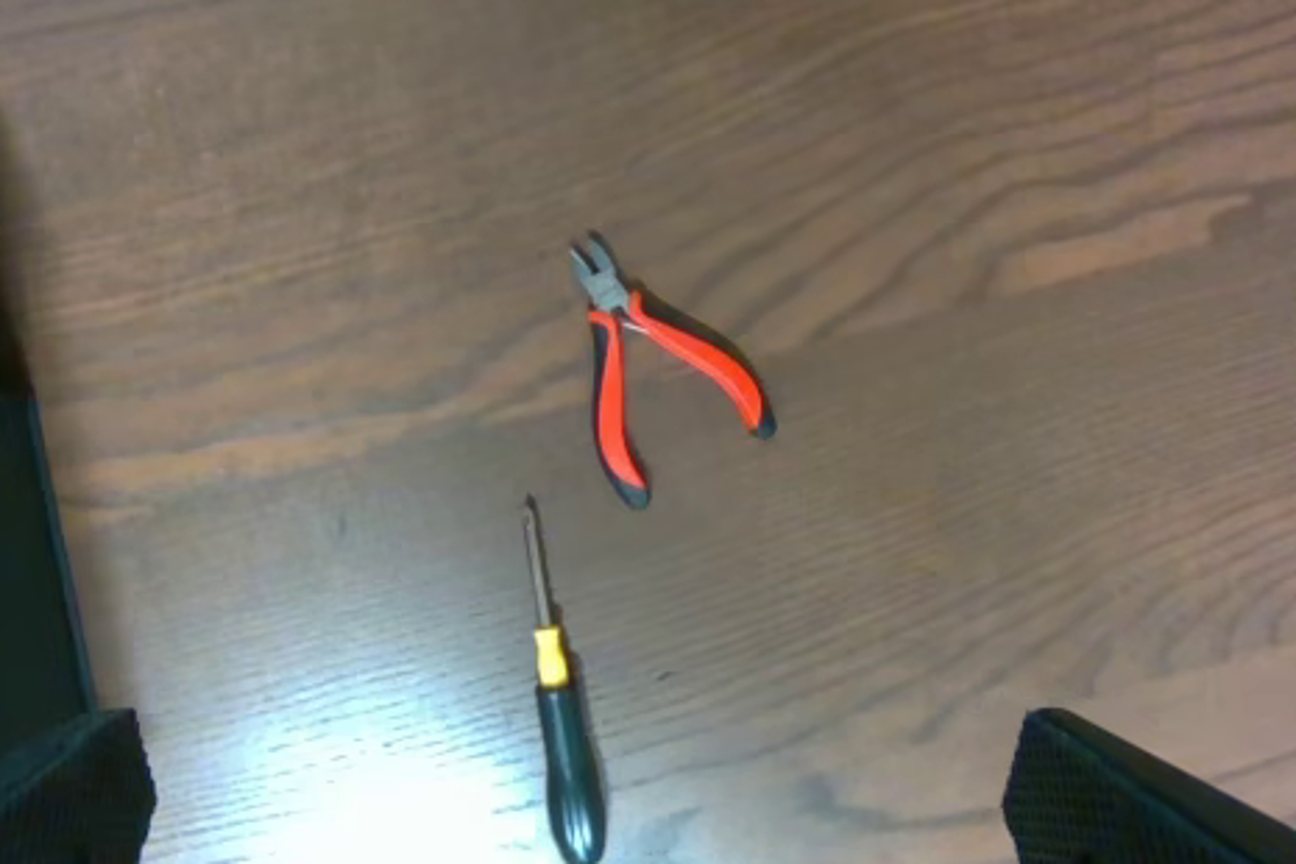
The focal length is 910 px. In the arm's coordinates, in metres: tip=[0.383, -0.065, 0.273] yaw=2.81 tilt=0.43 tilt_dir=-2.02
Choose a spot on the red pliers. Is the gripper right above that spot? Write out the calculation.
Red pliers: pixel (625, 307)
Spot straight below the gripper: (537, 536)
Error right in the image ≈ 0.035 m
Error up in the image ≈ 0.093 m
Image right, in the arm's axes = (cos(yaw), sin(yaw)) = (cos(2.81), sin(2.81)) = (-0.946, 0.326)
Image up, in the arm's axes = (-sin(yaw), cos(yaw)) = (-0.326, -0.946)
Move = error right * image right + error up * image up = 0.035 * (-0.946, 0.326) + 0.093 * (-0.326, -0.946) = (-0.063, -0.077) m
Goal = tip + move = (0.383, -0.065) + (-0.063, -0.077) = (0.320, -0.142) m
Distance to move = sqrt((-0.063)^2 + (-0.077)^2) = 0.099 m
Lined up (within 0.02 m)? 0.099 >= 0.02, so no
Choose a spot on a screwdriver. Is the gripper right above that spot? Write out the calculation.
Screwdriver: pixel (575, 781)
Spot straight below the gripper: (537, 536)
Error right in the image ≈ 0.016 m
Error up in the image ≈ -0.099 m
Image right, in the arm's axes = (cos(yaw), sin(yaw)) = (cos(2.81), sin(2.81)) = (-0.946, 0.326)
Image up, in the arm's axes = (-sin(yaw), cos(yaw)) = (-0.326, -0.946)
Move = error right * image right + error up * image up = 0.016 * (-0.946, 0.326) + (-0.099) * (-0.326, -0.946) = (0.017, 0.099) m
Goal = tip + move = (0.383, -0.065) + (0.017, 0.099) = (0.400, 0.034) m
Distance to move = sqrt(0.017^2 + 0.099^2) = 0.100 m
Lined up (within 0.02 m)? 0.100 >= 0.02, so no
